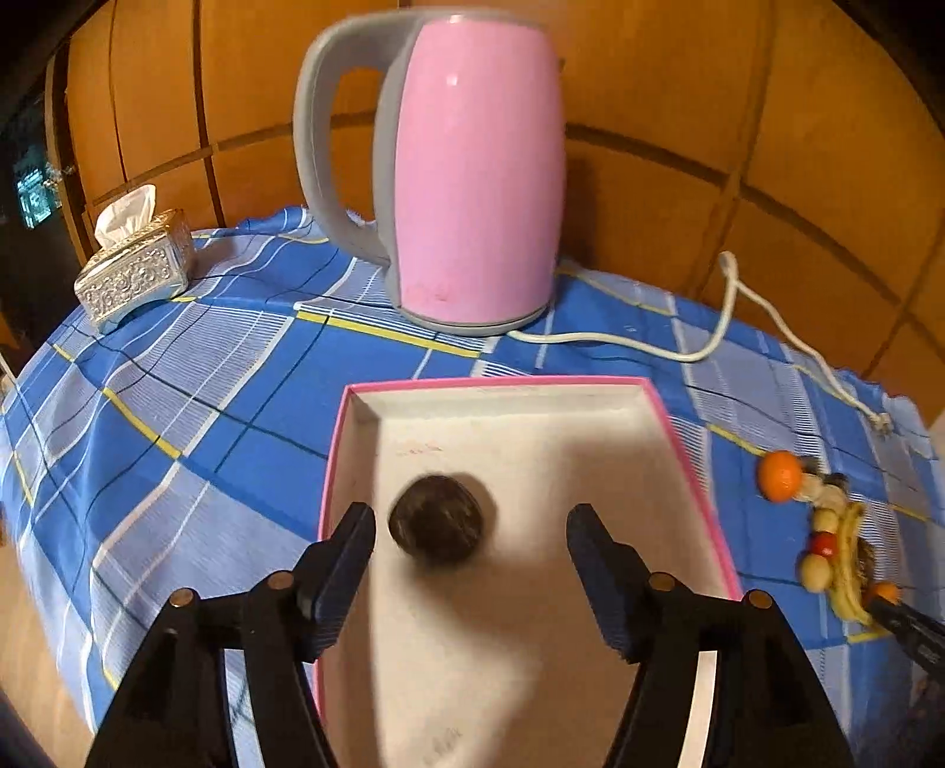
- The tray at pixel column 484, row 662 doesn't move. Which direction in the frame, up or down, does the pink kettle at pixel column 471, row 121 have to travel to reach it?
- down
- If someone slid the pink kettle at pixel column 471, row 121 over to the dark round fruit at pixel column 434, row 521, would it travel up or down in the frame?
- down
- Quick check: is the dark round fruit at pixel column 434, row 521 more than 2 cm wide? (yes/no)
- yes
